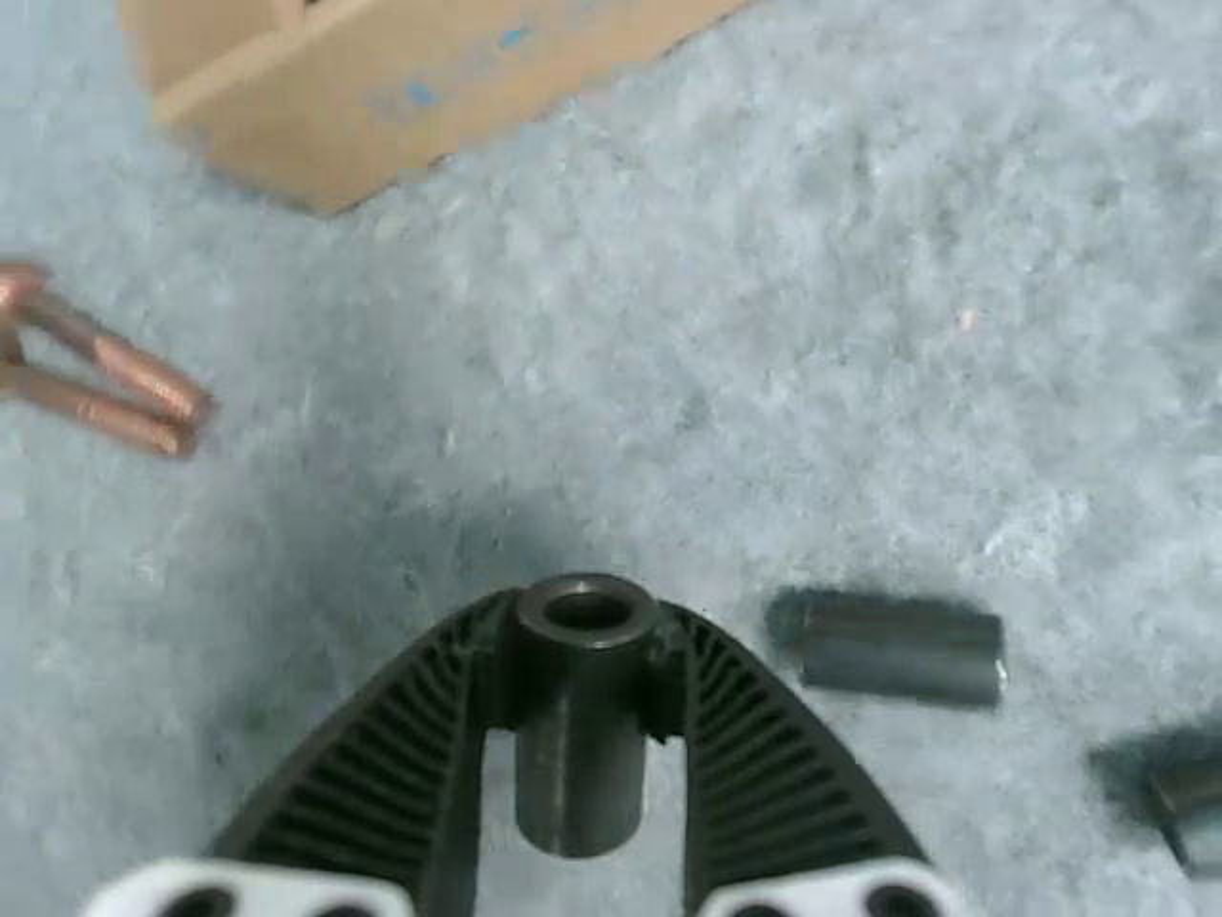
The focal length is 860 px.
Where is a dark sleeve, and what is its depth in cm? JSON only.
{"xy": [579, 755], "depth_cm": 11.1}
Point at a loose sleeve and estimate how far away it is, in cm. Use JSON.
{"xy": [888, 648], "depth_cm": 14.9}
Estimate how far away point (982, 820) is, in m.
0.15
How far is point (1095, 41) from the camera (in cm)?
15.8
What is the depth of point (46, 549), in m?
0.22
